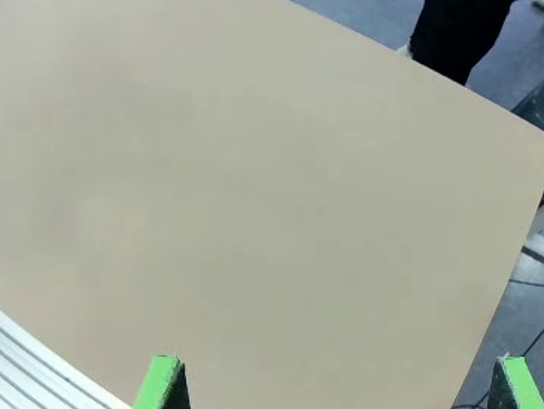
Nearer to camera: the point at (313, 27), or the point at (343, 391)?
That would be the point at (343, 391).

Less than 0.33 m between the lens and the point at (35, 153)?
No

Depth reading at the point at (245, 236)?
0.67 m from the camera.

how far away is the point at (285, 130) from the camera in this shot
0.72 m, roughly.

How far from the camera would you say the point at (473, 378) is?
Roughly 1.45 m.

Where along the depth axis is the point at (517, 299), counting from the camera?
Somewhere near 1.51 m.

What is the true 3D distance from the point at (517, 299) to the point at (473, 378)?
Best guess: 0.28 m.

